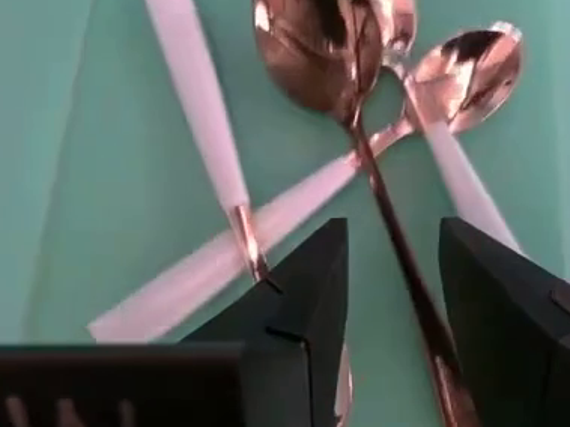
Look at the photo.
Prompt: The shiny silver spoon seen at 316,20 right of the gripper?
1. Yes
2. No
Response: 2.

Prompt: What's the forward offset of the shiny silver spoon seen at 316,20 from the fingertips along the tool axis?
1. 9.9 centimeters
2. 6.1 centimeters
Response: 2.

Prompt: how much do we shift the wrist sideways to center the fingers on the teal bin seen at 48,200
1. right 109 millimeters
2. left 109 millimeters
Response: 2.

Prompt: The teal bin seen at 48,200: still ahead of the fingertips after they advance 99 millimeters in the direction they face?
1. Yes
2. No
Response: 2.

